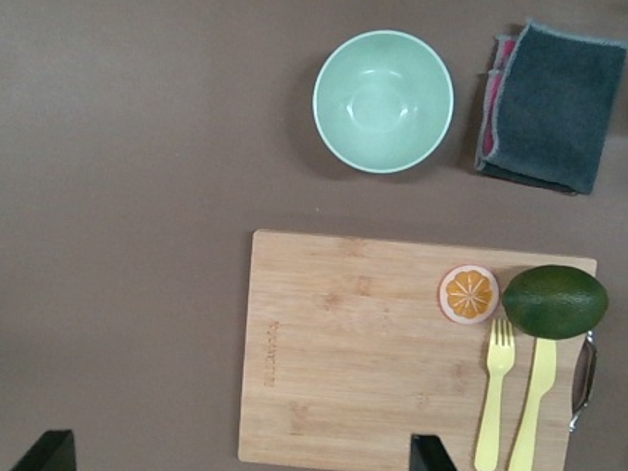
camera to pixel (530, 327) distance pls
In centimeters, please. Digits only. 51.3
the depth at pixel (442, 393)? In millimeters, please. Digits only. 569
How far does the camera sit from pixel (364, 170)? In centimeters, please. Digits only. 50.2
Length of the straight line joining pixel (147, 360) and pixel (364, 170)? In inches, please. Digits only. 11.6
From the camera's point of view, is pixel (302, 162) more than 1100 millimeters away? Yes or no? no
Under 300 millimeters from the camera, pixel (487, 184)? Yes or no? no
